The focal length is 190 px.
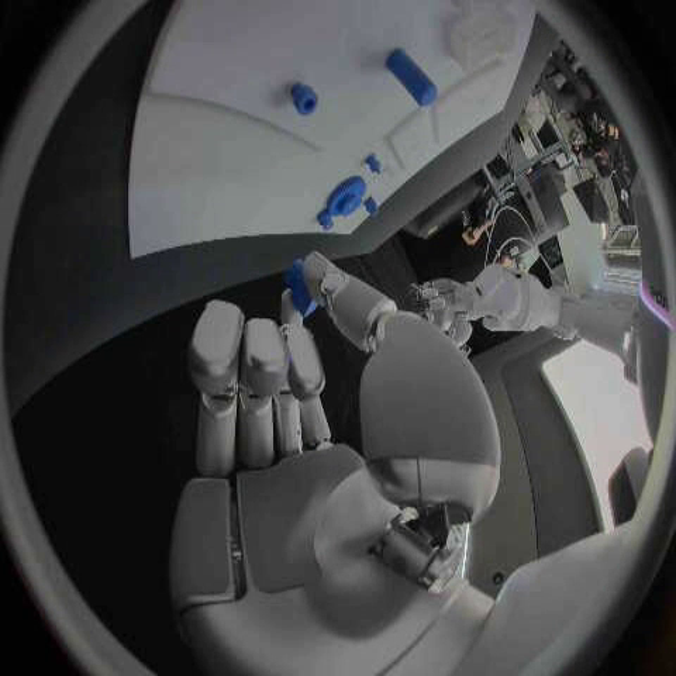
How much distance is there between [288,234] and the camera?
26.5 centimetres

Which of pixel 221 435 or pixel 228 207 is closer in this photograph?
pixel 221 435

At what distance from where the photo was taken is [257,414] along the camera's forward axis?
0.280 ft

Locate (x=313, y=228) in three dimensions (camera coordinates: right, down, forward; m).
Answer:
(-0.030, -0.137, 0.281)

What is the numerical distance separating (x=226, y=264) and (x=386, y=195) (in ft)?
0.976

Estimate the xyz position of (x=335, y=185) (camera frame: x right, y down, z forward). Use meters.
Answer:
(0.004, -0.152, 0.210)

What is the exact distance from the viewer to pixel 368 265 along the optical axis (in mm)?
1435

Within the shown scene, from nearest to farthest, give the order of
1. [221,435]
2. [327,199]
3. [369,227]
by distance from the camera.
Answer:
[221,435] → [327,199] → [369,227]

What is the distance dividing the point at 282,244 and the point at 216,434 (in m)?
0.261

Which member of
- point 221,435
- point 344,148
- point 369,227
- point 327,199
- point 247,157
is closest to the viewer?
point 221,435

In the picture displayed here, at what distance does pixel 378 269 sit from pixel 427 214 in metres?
0.556

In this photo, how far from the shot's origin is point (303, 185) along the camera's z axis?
17.7cm

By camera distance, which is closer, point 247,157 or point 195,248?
point 247,157

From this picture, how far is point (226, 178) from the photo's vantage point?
0.112m

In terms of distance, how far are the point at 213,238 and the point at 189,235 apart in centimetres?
2.9

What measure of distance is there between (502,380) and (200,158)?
3.390 metres

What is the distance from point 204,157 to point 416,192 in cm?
48.9

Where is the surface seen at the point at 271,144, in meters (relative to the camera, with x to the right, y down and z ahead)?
(-0.046, -0.116, 0.110)

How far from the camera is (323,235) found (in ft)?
1.159

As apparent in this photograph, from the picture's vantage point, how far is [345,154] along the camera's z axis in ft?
0.543

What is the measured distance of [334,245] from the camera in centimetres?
44.9

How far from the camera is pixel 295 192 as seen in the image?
181 mm
